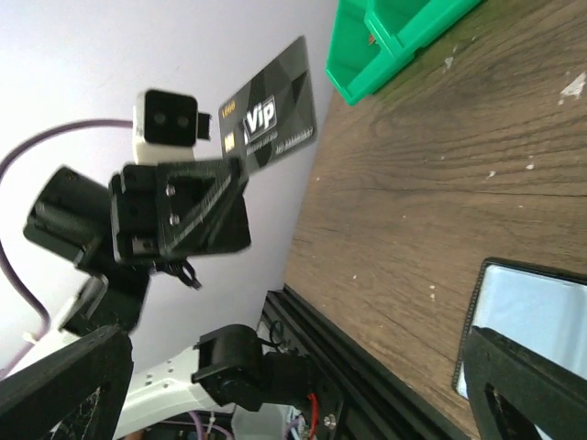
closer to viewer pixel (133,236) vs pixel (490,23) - pixel (133,236)
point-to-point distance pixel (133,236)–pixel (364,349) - 28 cm
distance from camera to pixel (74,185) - 29 cm
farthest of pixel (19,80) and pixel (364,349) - pixel (19,80)
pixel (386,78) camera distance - 48 cm
